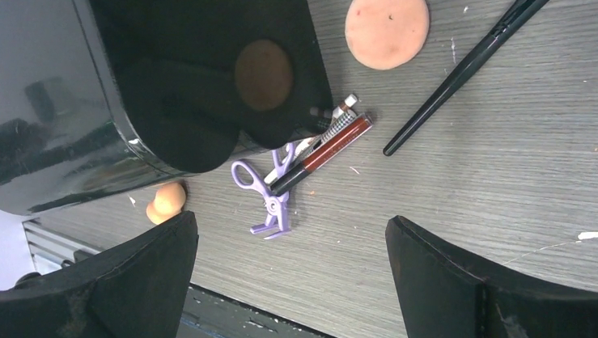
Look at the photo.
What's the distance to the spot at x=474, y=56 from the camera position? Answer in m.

0.22 m

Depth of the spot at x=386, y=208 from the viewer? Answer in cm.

29 cm

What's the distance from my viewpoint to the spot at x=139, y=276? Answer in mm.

94 mm

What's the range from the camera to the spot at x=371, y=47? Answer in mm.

251 mm

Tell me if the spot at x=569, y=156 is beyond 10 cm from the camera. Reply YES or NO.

YES

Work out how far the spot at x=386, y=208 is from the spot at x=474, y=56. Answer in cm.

13 cm

